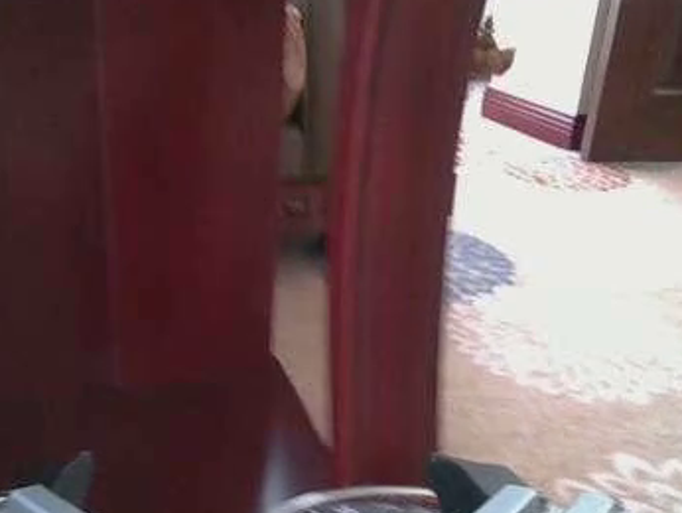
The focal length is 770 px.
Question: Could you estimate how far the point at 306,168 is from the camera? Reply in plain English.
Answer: About 126.4 cm.

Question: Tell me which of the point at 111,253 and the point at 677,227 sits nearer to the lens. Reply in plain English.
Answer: The point at 111,253 is the nearer one.

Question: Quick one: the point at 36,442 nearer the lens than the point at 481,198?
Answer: yes

